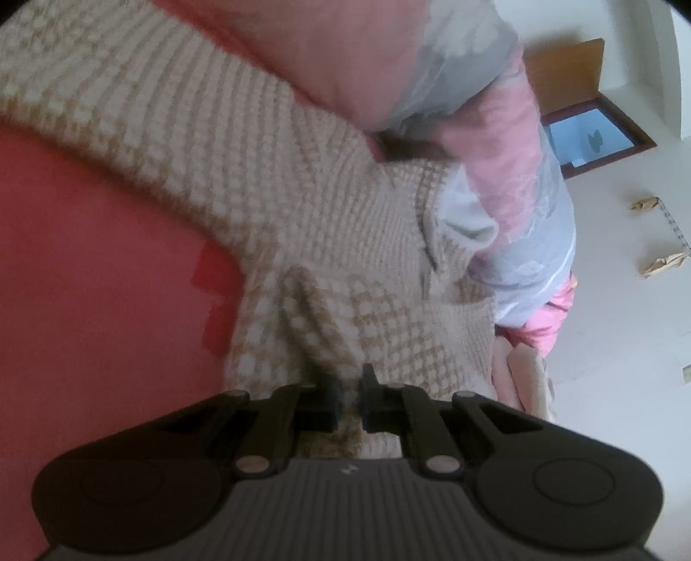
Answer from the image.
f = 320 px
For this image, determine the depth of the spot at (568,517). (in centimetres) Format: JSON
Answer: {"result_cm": 3.8}
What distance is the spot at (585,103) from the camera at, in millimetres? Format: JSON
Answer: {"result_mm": 1671}
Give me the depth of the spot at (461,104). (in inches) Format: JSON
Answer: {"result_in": 13.4}
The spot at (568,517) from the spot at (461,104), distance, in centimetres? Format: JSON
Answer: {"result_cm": 42.6}
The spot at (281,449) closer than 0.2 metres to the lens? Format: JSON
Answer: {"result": true}
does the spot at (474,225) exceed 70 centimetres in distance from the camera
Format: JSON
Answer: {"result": false}
